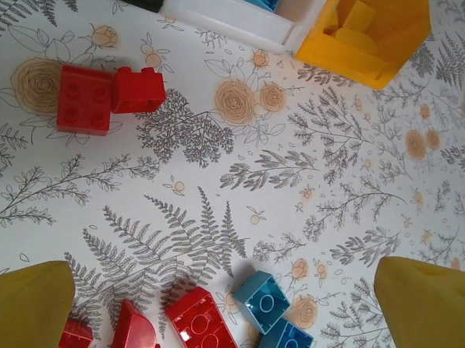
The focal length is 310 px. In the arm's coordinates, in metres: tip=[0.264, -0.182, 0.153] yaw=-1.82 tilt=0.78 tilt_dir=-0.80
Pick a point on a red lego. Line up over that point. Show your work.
Red lego: at (84, 107)
Where the gripper would land: (133, 243)
Offset right in the image ≈ -0.039 m
Offset up in the image ≈ 0.089 m
Image right, in the arm's axes = (cos(yaw), sin(yaw)) = (cos(-1.82), sin(-1.82)) = (-0.247, -0.969)
Image up, in the arm's axes = (-sin(yaw), cos(yaw)) = (0.969, -0.247)
Move = offset right * image right + offset up * image up = -0.039 * (-0.247, -0.969) + 0.089 * (0.969, -0.247) = (0.096, 0.016) m
New position = tip + move = (0.264, -0.182) + (0.096, 0.016) = (0.360, -0.166) m
Distance to move = sqrt(0.096^2 + 0.016^2) = 0.097 m
Lined up before moving (within 0.02 m)? 0.097 >= 0.02, so no
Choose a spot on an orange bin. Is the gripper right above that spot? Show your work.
Orange bin: at (368, 55)
Where the gripper would land: (133, 243)
Offset right in the image ≈ 0.208 m
Offset up in the image ≈ 0.169 m
Image right, in the arm's axes = (cos(yaw), sin(yaw)) = (cos(-1.82), sin(-1.82)) = (-0.247, -0.969)
Image up, in the arm's axes = (-sin(yaw), cos(yaw)) = (0.969, -0.247)
Move = offset right * image right + offset up * image up = 0.208 * (-0.247, -0.969) + 0.169 * (0.969, -0.247) = (0.112, -0.243) m
New position = tip + move = (0.264, -0.182) + (0.112, -0.243) = (0.376, -0.425) m
Distance to move = sqrt(0.112^2 + (-0.243)^2) = 0.268 m
Lined up (within 0.02 m)? 0.268 >= 0.02, so no
